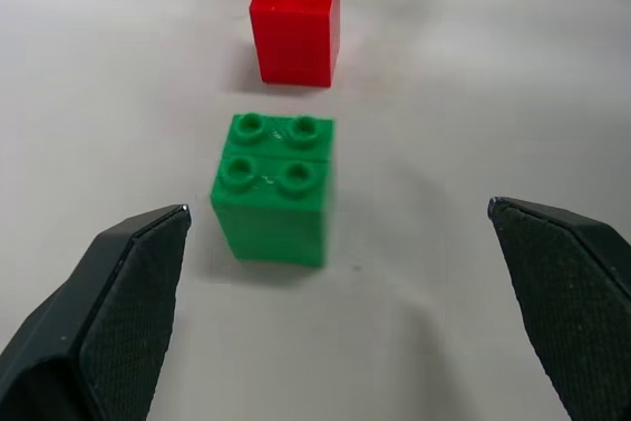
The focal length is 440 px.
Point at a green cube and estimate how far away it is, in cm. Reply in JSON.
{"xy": [271, 197], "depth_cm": 11.2}
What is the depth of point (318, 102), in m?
0.174
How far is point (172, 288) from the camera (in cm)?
9.0
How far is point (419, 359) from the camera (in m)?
0.117
